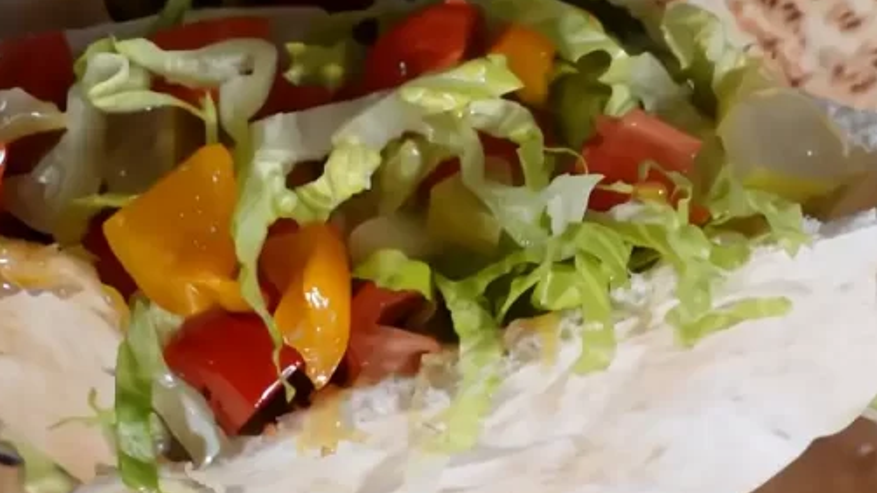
Determine the distance from the sliced onion at (63, 176) to the flatbread wrap at (393, 241). (in cm) Leave out the unit.
=> 4.7
teleop here, will the orange pepper piece at (183, 237) fit between the pads at 1cm open?
=> Nope
need width of the sliced onion at (63, 176)
(in cm) Leave out the unit.
=> 1.0
What's the actual width across the shredded lettuce at (192, 68)? (in cm) Leave out the unit.
=> 0.8
